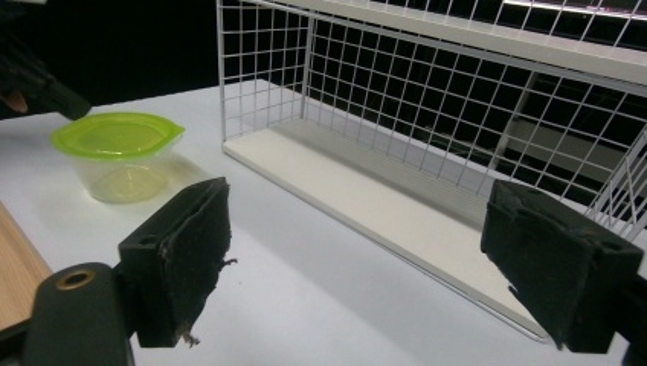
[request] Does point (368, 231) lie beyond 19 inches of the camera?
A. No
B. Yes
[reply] A
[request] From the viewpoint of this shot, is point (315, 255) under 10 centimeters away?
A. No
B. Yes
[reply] A
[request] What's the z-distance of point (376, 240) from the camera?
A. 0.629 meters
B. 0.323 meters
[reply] B
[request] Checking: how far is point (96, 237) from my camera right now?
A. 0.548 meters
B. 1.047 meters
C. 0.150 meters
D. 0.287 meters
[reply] D
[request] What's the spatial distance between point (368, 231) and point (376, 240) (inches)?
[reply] 0.4 inches
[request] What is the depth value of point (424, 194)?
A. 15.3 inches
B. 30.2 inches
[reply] A
